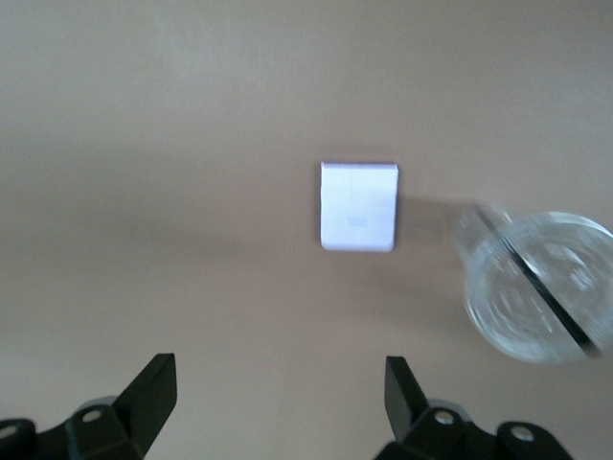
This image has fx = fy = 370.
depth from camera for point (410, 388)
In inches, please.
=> 4.8
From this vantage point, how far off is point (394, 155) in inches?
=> 14.4
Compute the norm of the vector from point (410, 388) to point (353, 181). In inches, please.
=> 10.4
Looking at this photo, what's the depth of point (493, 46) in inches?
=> 12.9
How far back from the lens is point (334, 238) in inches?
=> 15.2
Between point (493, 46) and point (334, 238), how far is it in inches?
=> 9.0
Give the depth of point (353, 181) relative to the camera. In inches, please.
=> 14.4
